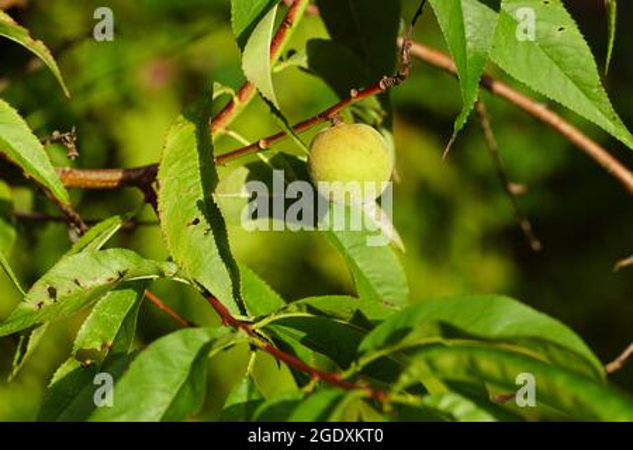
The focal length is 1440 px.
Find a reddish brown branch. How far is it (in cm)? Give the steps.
Position in the image: (289, 356)
Edge pixels: (206, 296), (383, 401)
Apparent span = sqrt((383 - 206)**2 + (401 - 296)**2) = 206 px
True span ~ 9.7 cm
Depth = focal length * true span / apparent span = 1440 * 9.7 / 206 = 67.8 cm
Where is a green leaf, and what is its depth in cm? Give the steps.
Position in the image: (487, 326)
Edge pixels: (377, 326), (594, 355)
Apparent span = sqrt((594 - 377)**2 + (355 - 326)**2) = 219 px
True span ~ 9.3 cm
Depth = focal length * true span / apparent span = 1440 * 9.3 / 219 = 61.2 cm
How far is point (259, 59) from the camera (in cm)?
70.1
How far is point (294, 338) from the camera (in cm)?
71.3
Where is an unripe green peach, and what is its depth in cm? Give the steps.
Position in the image: (349, 163)
Edge pixels: (310, 149), (390, 176)
Apparent span = sqrt((390 - 310)**2 + (176 - 149)**2) = 84 px
True span ~ 4.6 cm
Depth = focal length * true span / apparent span = 1440 * 4.6 / 84 = 78.9 cm
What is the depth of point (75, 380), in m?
0.72
